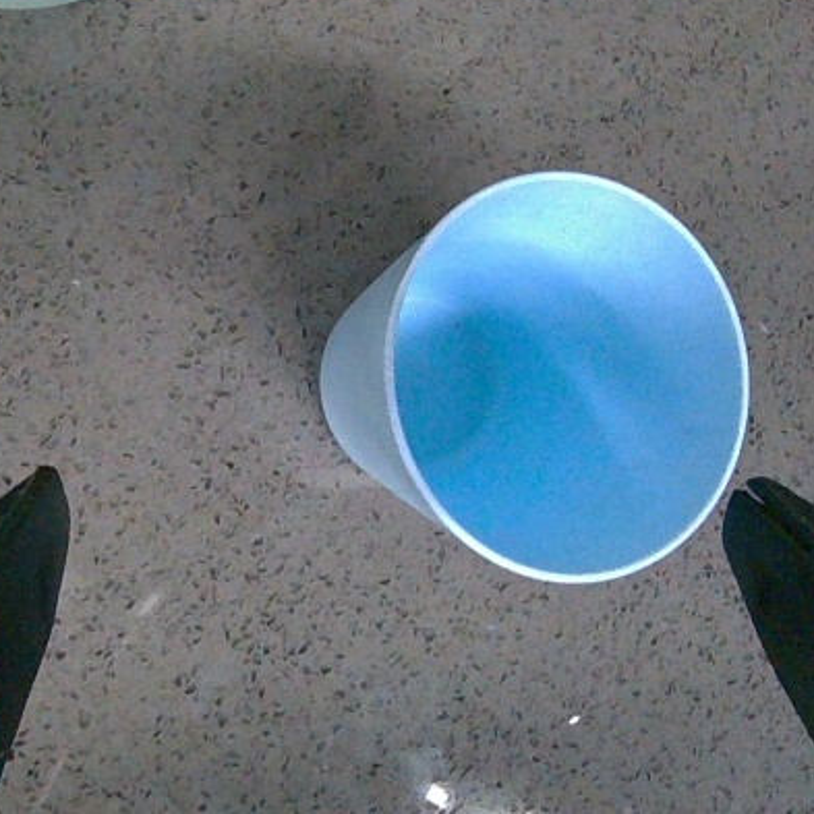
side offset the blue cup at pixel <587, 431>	Right: 5.5 centimetres
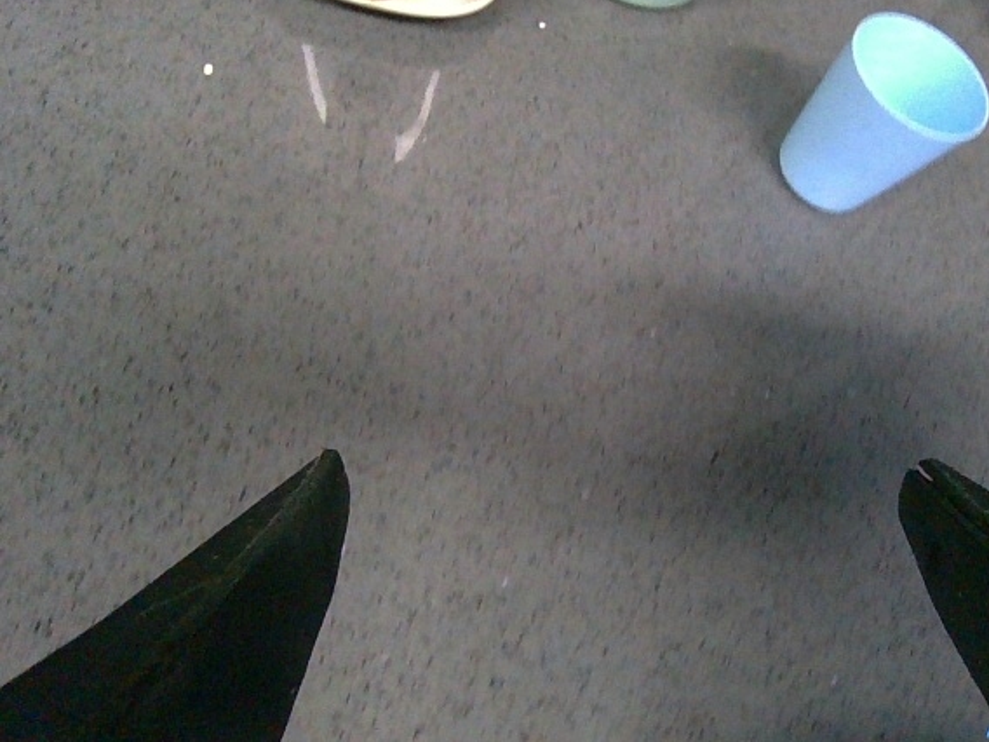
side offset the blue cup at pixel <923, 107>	Right: 18.7 centimetres
